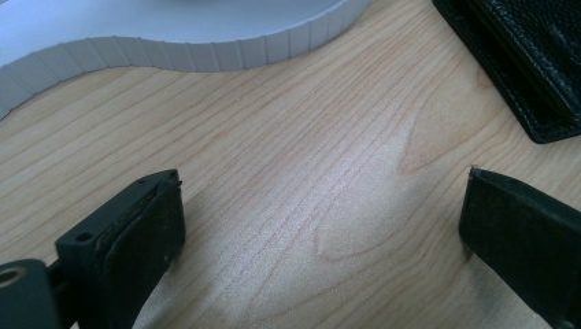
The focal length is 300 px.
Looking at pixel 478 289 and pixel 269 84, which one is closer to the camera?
pixel 478 289

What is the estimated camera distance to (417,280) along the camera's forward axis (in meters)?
0.09

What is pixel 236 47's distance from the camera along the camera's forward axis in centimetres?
11.9

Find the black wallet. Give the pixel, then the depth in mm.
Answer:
(528, 55), 108 mm

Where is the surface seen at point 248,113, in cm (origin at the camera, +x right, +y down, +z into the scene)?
(-1.7, -2.1, 11.8)

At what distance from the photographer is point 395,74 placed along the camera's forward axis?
12.7 centimetres

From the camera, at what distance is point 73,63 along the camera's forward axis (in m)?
0.12

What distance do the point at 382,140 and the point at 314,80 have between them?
0.127ft

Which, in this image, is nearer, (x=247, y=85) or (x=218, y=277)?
(x=218, y=277)

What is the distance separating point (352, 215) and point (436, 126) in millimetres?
51

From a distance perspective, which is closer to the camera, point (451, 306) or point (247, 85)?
point (451, 306)

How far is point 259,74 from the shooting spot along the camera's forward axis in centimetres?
12.7

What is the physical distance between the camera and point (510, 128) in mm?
115

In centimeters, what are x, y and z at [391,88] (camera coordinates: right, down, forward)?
(4.2, -3.2, 12.4)

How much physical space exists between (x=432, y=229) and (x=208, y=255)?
0.07 meters

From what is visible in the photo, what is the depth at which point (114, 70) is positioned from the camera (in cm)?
12.9

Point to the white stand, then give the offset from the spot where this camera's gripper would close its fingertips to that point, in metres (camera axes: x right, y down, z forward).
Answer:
(206, 41), offset (-0.043, -0.056, 0.004)

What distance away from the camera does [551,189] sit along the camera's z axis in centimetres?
10.3

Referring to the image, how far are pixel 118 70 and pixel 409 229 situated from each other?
0.13 metres
